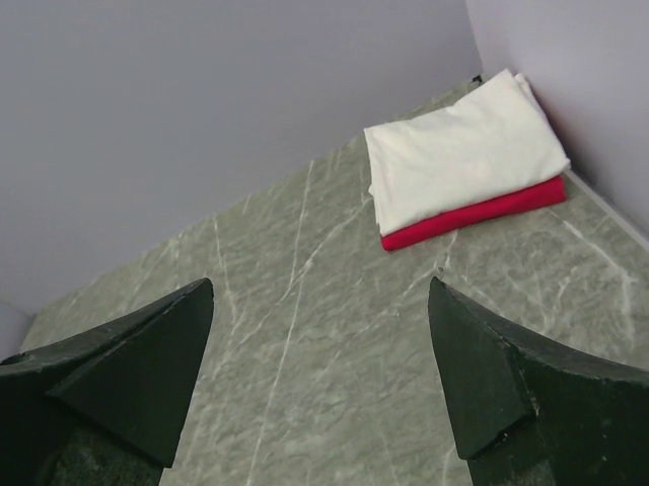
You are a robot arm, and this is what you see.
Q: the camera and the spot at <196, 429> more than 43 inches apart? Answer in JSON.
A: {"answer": false}
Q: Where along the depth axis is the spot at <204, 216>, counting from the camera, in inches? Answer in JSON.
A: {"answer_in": 33.9}
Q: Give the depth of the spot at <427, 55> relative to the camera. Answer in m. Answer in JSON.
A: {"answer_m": 0.701}
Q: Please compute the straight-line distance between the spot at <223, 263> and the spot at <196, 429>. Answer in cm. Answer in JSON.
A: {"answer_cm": 29.3}
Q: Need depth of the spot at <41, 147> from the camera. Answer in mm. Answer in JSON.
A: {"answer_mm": 705}
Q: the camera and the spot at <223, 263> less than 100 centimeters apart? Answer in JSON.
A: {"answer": true}
